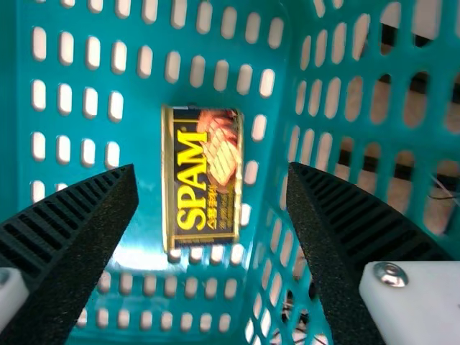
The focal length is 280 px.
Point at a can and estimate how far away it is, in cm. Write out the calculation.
Position in the image: (203, 176)
Opposite edges: (202, 109), (202, 244)
Size in pixels = 244 − 109 = 135 px
Physical size ≈ 8.3 cm
Distance from the camera = focal length × physical size / size in pixels = 280 × 8.3 / 135 = 17.2 cm
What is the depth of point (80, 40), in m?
0.188
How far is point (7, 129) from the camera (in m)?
0.191
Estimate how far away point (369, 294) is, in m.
0.065
